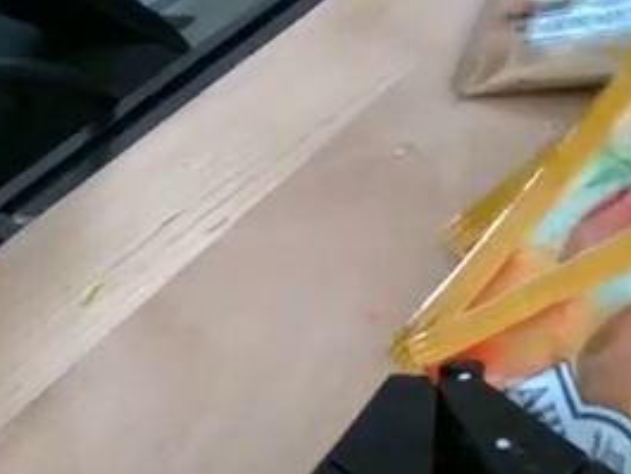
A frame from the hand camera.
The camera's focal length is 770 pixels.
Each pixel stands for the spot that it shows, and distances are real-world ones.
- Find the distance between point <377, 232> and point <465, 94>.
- Roughly 4.4 cm.
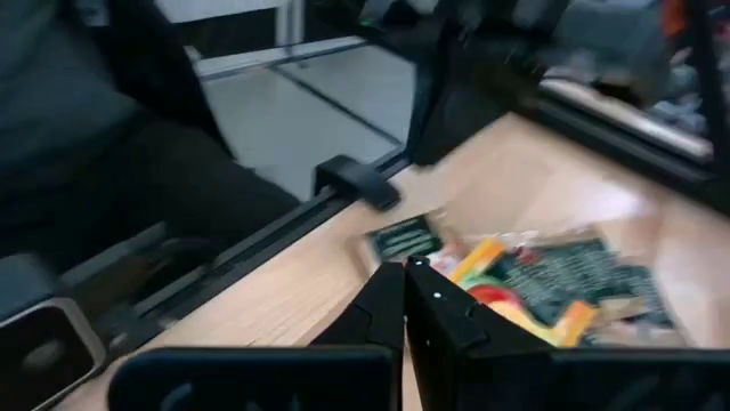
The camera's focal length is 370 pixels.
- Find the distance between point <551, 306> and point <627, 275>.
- Roughly 6.3 cm.
